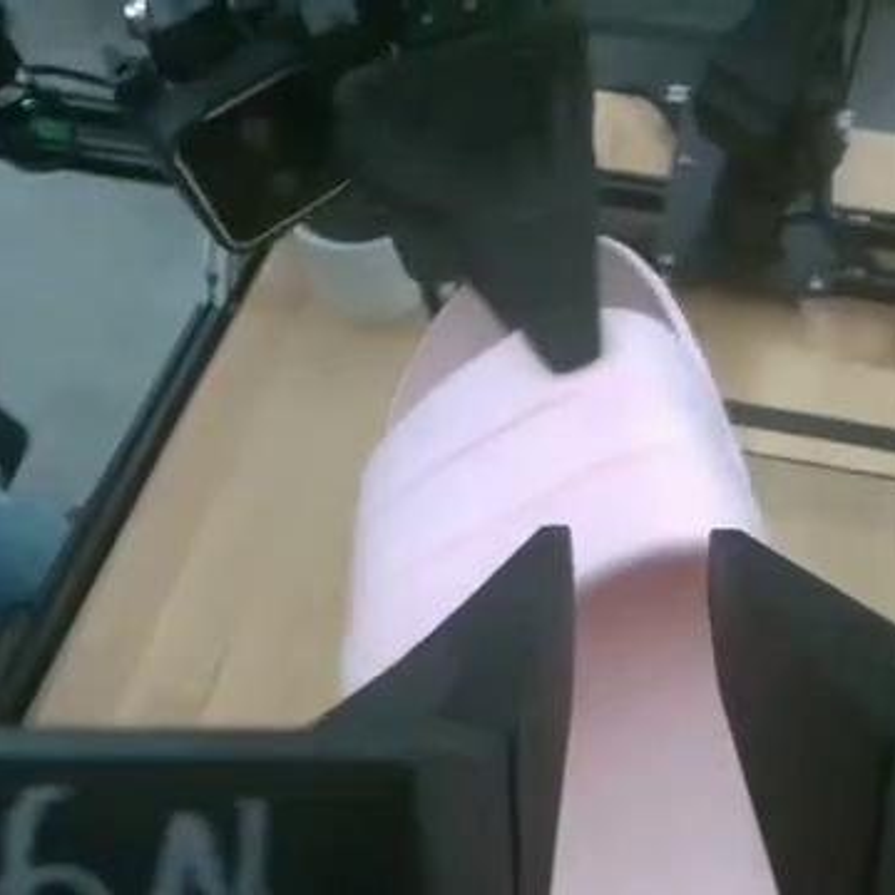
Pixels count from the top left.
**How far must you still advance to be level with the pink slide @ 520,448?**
Approximately 6.2 centimetres.

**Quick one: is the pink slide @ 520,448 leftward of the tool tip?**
Yes.

